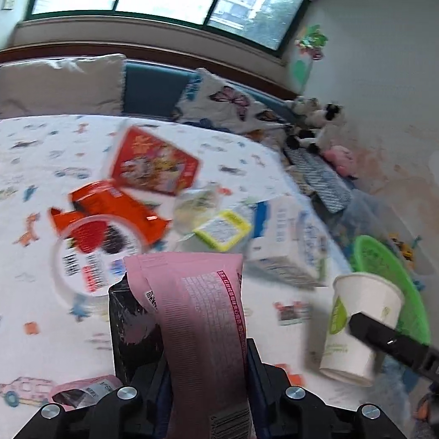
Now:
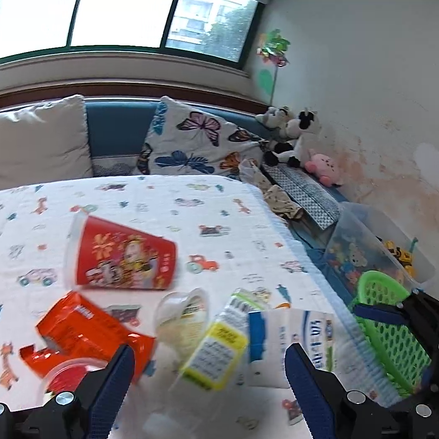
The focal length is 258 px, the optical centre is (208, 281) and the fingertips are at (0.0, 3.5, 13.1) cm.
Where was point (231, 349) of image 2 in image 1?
[236, 228]
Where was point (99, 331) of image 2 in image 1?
[124, 206]
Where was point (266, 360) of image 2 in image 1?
[266, 236]
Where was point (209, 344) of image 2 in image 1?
[218, 221]
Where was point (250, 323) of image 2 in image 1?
[255, 211]
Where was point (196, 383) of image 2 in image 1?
[203, 242]
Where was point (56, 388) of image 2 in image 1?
[78, 236]
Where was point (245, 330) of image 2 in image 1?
[250, 219]
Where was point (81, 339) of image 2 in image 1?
[107, 208]
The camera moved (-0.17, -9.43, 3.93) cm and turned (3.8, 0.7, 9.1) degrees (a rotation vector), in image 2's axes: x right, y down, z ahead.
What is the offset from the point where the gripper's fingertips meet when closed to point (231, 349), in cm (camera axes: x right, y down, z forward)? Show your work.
Match in image 1: (236, 228)
Lens distortion: small
Corrected for the turn = (236, 228) rotated by (-3.8, -0.7, -9.1) degrees = (225, 242)
Disparity in y = 242 − 349 = -107 px
Pixels from centre = 242 − 281 = -39 px
Depth = (focal length × move down − pixels from centre × move ahead) ÷ disparity = (258 × (-9.43) − (-39) × 3.93) ÷ (-107) = (-2432.94 − (-153.27)) ÷ (-107) = -2279.67 ÷ (-107) = 21.3 cm
Right of the camera = (x − centre x) × depth ÷ focal length = (231 − 208) × 21.3 ÷ 258 = 1.9 cm
Down from the camera = (y − centre y) × depth ÷ focal length = (349 − 281) × 21.3 ÷ 258 = 5.6 cm
From the fingertips = (right, down, depth) − fingertips = (1.9, 5.6, 21.3) − (0.0, 3.5, 13.1) = (1.9, 2.1, 8.2) cm
Would the fingertips close on that exact spot? no
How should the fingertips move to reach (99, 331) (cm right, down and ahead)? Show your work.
Match in image 1: (124, 206)
Lens distortion: too large to triangulate
Depth ≈ 22.2 cm
Right of the camera ≈ -10.1 cm
Down from the camera ≈ 4.7 cm
From the fingertips = (right, down, depth) − fingertips = (-10.1, 4.7, 22.2) − (0.0, 3.5, 13.1) = (-10.1, 1.2, 9.1) cm
Would the fingertips close on that exact spot? no
